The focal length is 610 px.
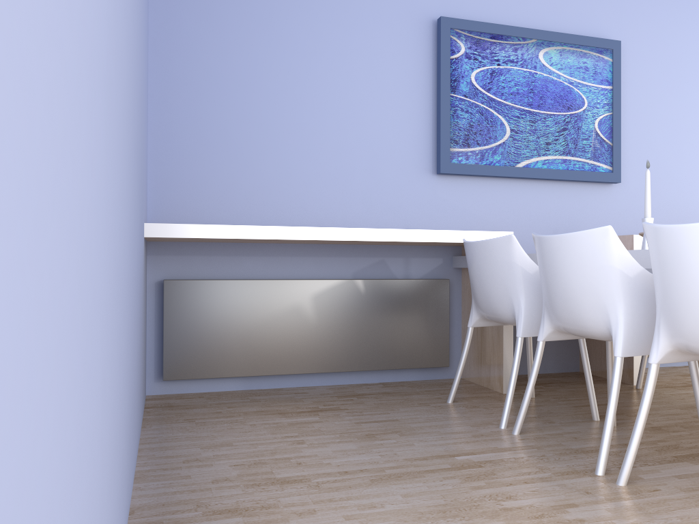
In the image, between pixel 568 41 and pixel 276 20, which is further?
pixel 568 41

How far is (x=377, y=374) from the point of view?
11.2 ft

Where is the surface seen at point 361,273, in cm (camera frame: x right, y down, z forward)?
(7, 6, 339)

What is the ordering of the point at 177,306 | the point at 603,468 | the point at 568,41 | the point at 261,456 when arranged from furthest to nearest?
the point at 568,41
the point at 177,306
the point at 261,456
the point at 603,468

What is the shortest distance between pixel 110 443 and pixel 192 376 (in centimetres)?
208

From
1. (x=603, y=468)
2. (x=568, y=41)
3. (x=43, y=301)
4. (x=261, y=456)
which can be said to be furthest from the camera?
(x=568, y=41)

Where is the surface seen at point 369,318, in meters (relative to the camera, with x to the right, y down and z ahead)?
(0.11, 0.31, 3.32)

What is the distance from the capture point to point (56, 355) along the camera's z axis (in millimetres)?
507

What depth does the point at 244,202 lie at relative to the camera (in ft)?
10.5

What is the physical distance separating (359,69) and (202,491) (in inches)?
96.4

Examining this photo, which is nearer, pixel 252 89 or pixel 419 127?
pixel 252 89

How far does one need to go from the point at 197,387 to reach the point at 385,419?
109cm

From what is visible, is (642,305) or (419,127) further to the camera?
(419,127)

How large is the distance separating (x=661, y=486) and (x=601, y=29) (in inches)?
121

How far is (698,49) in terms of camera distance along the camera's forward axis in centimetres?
411

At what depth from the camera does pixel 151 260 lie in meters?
3.07

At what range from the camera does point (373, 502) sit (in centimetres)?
168

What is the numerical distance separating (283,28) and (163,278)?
148 centimetres

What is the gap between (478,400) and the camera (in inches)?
117

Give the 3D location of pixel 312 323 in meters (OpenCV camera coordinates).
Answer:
(-0.19, 0.33, 3.23)

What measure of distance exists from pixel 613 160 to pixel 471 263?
165 centimetres

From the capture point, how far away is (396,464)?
6.57 feet

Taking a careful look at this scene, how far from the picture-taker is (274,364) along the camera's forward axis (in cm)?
317
